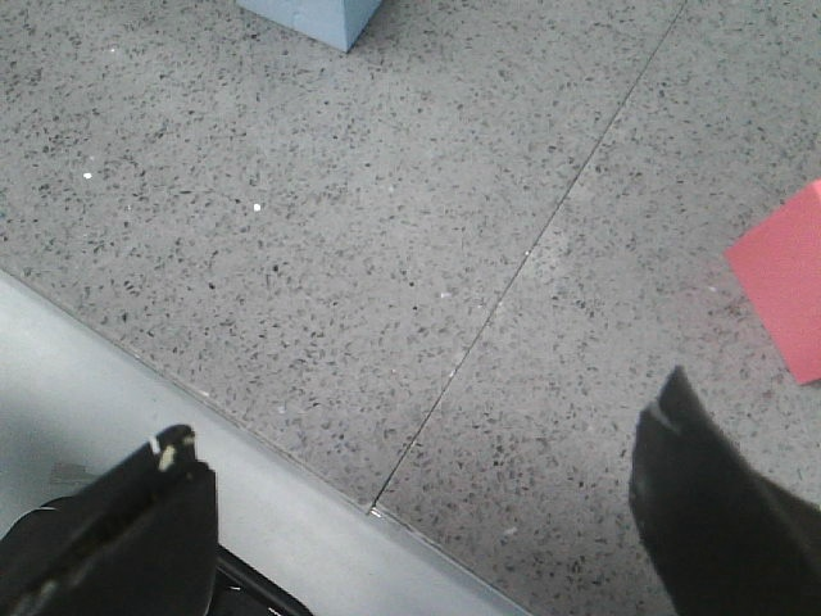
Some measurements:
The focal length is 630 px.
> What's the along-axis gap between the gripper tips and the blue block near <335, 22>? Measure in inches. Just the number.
8.3
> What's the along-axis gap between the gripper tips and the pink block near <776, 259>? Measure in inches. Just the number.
5.1
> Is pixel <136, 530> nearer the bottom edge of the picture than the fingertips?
yes
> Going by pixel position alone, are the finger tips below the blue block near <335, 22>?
yes
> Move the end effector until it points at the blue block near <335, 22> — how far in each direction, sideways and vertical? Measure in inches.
left by 1.3, then up by 3.4
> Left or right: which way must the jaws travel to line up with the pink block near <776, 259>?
right
